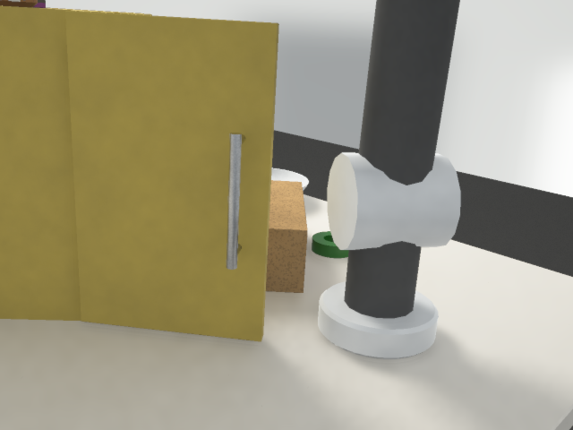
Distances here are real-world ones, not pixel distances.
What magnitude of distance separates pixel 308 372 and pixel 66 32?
405 mm

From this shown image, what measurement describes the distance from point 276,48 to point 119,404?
35.1 cm

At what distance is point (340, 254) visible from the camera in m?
0.902

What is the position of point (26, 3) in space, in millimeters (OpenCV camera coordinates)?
(-309, -251, 719)

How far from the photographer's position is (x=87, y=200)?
62.7cm

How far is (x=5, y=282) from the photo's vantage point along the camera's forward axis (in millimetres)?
659

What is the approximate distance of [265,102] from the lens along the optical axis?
0.575 m

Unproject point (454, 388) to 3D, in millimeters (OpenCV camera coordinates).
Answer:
(164, 169, 593)

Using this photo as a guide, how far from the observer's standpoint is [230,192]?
0.569m

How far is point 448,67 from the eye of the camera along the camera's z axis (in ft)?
1.902

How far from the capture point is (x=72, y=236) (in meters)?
0.647

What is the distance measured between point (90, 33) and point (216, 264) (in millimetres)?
257

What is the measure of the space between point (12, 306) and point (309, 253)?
0.419m

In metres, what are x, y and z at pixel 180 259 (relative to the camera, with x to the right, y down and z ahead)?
(-0.111, 0.046, 0.634)

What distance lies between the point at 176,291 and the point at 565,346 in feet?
1.442

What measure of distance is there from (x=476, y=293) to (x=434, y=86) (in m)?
0.348

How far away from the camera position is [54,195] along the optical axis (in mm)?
632

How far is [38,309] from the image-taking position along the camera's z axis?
671mm
